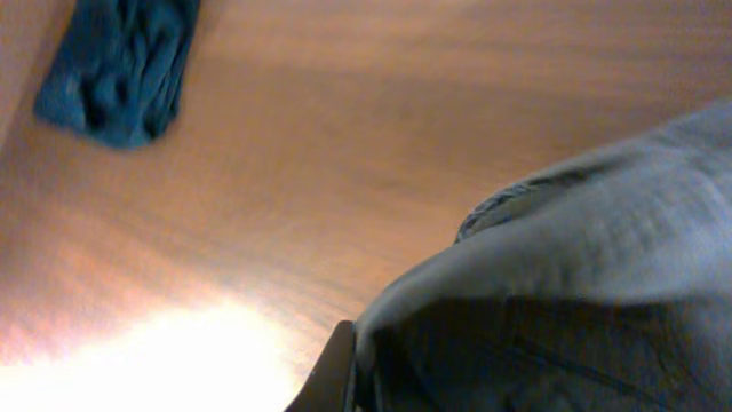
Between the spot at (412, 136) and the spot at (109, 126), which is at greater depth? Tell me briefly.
Farther: the spot at (109, 126)

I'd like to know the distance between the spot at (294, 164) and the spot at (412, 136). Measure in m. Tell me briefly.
Around 0.138m, point to point.

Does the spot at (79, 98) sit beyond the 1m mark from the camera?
No.

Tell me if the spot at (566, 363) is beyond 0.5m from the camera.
No.

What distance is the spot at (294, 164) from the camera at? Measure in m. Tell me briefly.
About 0.418m from the camera.

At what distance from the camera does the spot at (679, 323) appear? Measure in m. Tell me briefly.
0.256m, roughly.

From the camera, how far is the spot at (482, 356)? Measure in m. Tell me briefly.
It's roughly 0.296m from the lens.

